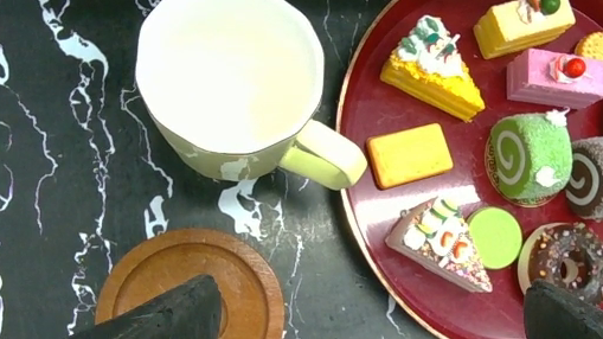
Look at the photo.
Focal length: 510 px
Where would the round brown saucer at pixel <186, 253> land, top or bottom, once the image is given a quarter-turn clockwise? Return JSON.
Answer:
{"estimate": "top"}
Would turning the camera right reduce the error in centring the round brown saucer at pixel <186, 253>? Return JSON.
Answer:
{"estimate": "no"}
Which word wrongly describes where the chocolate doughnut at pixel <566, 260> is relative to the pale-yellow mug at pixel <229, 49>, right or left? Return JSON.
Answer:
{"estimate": "left"}
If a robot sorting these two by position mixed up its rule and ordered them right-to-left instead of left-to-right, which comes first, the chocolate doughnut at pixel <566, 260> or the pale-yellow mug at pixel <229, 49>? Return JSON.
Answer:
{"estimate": "the chocolate doughnut"}
